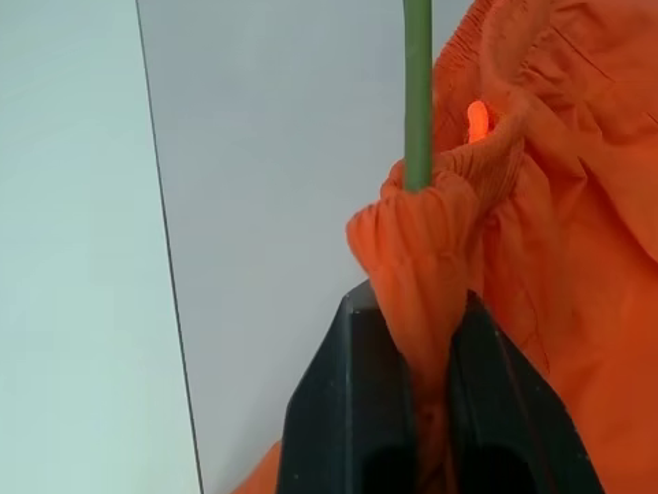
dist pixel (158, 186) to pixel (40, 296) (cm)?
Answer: ~11.8 cm.
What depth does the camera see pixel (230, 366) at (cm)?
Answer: ~29.6 cm.
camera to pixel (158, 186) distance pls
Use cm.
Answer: ~37.0 cm.
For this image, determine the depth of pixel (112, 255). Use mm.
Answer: ~367 mm.
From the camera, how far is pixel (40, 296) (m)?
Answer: ~0.386 m.
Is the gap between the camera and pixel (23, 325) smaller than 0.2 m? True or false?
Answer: False.
